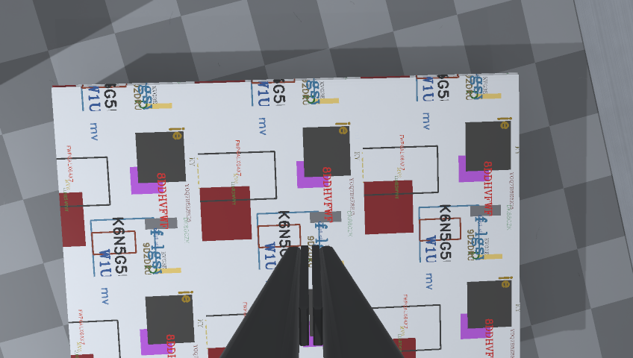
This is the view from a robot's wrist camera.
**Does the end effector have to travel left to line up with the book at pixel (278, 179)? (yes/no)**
yes

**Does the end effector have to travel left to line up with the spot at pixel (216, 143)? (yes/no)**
yes

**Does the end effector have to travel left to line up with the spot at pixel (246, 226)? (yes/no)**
yes

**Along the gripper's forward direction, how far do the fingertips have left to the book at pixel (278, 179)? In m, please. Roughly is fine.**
0.07 m

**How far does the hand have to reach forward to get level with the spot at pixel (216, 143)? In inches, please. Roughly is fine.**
3 in

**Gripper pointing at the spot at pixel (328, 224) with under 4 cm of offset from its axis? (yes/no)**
yes

